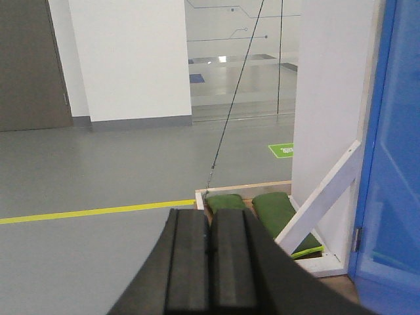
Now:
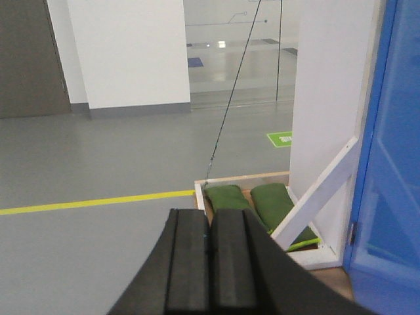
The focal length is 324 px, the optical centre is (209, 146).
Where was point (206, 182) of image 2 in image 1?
[207, 191]
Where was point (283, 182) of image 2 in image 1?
[286, 191]
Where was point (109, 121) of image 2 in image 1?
[111, 133]
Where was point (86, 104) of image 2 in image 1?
[88, 117]
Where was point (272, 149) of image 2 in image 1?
[273, 161]
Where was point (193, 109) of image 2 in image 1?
[194, 122]
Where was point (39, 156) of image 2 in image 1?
[40, 167]
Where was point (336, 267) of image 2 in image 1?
[342, 275]
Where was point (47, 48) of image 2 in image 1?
[51, 62]
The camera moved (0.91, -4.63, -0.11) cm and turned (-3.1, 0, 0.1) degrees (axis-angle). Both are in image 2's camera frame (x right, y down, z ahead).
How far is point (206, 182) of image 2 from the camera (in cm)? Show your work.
Same point in image 1: (207, 191)
Lens distortion: small
Corrected for the turn = (207, 191) rotated by (3.1, 0, -0.1) degrees = (207, 173)
Shift in y = 173 − 182 = -9 px, too small to triangulate
Depth ≈ 183.5 cm
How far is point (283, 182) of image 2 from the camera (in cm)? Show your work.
Same point in image 1: (286, 191)
Lens distortion: small
Corrected for the turn = (286, 191) rotated by (3.1, 0, -0.1) degrees = (286, 173)
Shift in y = 173 − 182 = -9 px, too small to triangulate
Depth ≈ 186.4 cm
